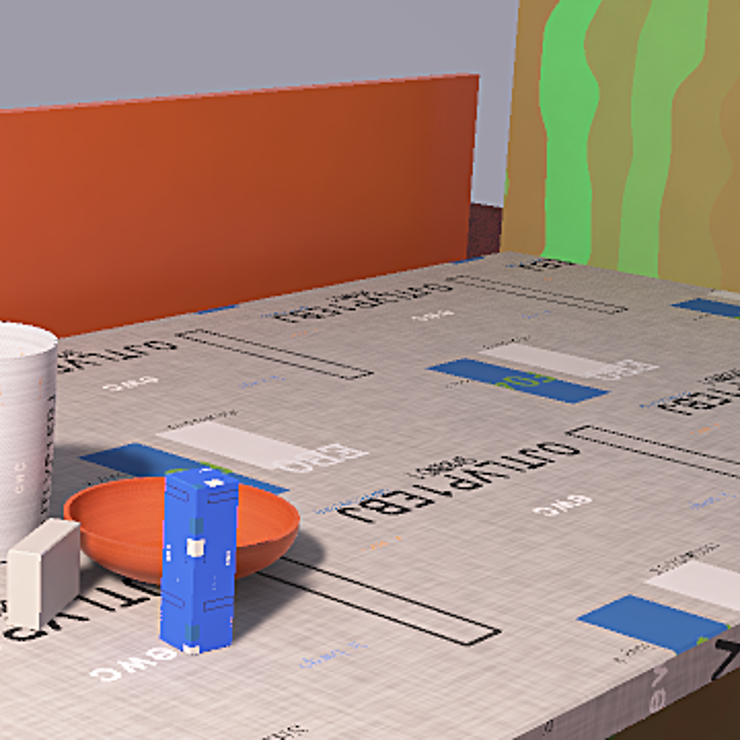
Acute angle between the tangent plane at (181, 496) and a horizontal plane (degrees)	89
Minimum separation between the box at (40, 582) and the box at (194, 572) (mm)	60
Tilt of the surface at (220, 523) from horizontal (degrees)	90
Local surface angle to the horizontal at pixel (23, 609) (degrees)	90
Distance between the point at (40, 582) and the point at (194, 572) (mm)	83
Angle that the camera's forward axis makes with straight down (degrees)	76
